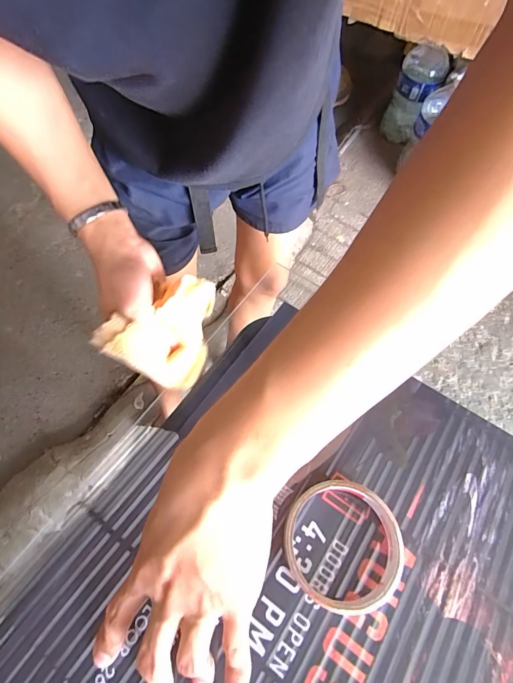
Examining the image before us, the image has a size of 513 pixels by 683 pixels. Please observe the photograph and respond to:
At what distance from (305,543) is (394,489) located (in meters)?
0.09

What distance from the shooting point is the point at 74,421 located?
1055 mm

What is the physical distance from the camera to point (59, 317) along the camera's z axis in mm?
1194

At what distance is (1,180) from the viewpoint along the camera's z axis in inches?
54.37

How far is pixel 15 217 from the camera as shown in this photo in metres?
1.34

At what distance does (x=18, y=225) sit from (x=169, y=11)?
1.42 meters

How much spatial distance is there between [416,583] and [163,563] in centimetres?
19.4

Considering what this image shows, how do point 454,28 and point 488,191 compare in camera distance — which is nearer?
point 488,191

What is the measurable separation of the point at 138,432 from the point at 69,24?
3.072 feet

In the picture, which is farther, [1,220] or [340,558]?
[1,220]

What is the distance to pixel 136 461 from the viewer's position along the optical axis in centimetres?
97.0

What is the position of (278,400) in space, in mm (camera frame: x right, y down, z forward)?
(10, 28, 170)

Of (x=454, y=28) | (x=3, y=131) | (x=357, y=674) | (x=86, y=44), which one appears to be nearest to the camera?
(x=86, y=44)

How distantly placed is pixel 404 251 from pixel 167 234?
0.44 metres

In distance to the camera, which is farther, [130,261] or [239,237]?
[239,237]

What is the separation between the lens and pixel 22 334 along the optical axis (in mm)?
1180

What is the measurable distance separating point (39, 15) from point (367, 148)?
1678mm

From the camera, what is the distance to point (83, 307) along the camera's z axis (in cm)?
123.1

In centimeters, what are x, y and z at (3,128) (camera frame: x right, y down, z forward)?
(-21.3, -18.0, 31.0)

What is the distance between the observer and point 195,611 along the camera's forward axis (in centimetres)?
20.8

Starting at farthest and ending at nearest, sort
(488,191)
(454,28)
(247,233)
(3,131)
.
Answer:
(454,28), (247,233), (3,131), (488,191)

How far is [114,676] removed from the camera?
0.803 ft

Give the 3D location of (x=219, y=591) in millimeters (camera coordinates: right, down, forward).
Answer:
(-20, 138, 202)
